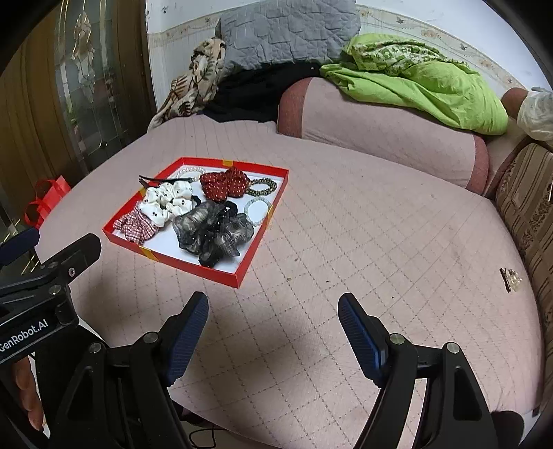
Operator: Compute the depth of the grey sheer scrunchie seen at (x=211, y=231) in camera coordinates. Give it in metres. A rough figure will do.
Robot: roughly 0.25 metres
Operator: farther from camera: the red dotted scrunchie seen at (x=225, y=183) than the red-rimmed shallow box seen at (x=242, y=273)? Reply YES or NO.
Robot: YES
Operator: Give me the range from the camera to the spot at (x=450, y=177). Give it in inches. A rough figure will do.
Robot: roughly 20 inches
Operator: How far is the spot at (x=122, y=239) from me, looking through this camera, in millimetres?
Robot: roughly 265 millimetres
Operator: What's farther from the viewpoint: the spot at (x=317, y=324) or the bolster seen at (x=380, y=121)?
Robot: the bolster seen at (x=380, y=121)
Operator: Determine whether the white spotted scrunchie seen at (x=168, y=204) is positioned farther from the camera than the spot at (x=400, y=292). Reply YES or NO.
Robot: YES
